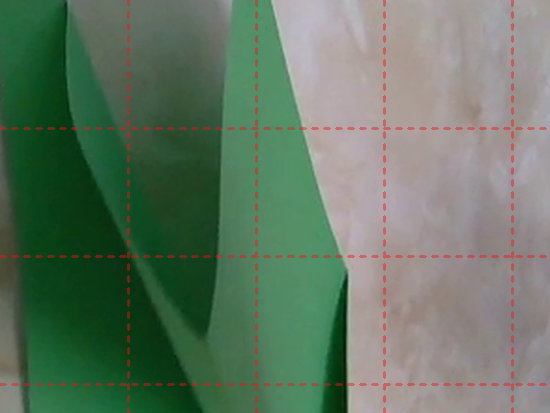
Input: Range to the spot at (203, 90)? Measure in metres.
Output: 0.155 meters
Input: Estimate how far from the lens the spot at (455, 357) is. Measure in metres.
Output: 0.260 meters
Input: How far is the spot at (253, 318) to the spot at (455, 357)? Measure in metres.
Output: 0.125 meters
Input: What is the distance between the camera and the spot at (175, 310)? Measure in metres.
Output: 0.145 meters
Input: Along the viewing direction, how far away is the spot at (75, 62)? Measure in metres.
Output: 0.127 meters
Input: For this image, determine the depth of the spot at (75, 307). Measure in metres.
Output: 0.126 meters
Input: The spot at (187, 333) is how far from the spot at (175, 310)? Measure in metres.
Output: 0.006 meters
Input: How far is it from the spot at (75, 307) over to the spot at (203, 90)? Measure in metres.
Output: 0.055 meters
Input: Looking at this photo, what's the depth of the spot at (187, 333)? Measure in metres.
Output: 0.147 meters
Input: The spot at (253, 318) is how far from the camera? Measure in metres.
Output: 0.159 meters
